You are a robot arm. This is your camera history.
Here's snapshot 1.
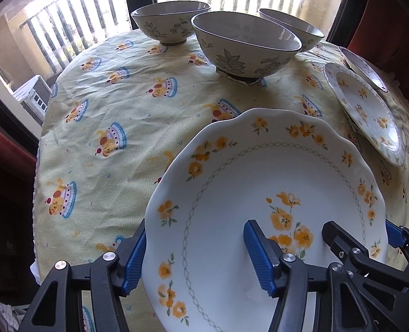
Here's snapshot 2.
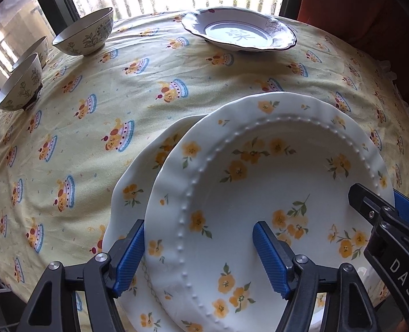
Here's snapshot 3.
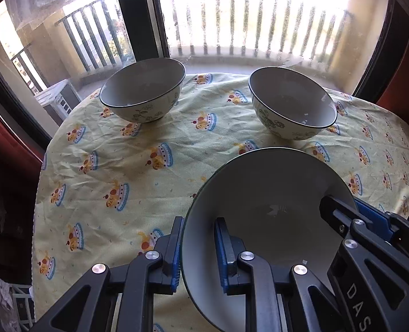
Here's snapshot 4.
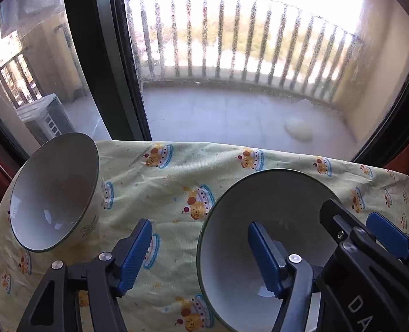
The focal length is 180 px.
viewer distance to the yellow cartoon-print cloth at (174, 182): 7.5 inches
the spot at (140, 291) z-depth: 4.8 inches
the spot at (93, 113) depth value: 56.4 inches
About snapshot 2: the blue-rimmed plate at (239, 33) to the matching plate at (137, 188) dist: 11.1 inches
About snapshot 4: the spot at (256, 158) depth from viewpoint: 8.3 inches
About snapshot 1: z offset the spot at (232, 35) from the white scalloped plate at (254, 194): 2.0 inches
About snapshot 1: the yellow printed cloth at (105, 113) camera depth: 6.6 inches
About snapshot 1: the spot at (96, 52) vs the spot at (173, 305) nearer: the spot at (173, 305)
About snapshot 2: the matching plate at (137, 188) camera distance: 4.3 inches
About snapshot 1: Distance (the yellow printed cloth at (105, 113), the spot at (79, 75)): 4.8 inches
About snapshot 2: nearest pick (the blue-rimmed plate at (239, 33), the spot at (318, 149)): the spot at (318, 149)
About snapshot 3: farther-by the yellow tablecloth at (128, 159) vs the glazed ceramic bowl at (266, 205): 4.0 inches
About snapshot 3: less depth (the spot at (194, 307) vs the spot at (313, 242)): the spot at (313, 242)
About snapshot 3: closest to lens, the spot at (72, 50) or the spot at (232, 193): the spot at (232, 193)
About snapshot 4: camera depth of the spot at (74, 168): 6.2 inches
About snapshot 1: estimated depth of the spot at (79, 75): 7.8 inches
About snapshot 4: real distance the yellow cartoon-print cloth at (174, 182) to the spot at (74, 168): 4.6 inches
